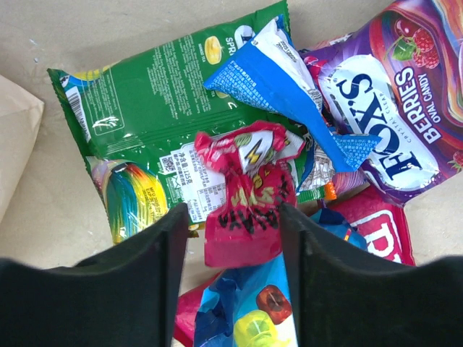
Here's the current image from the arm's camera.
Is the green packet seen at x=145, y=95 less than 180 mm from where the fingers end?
yep

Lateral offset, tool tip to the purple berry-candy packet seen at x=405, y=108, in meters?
right by 0.108 m

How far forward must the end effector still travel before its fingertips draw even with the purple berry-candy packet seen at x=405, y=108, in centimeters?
6.3 cm

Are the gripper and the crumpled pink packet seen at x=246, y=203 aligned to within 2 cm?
yep

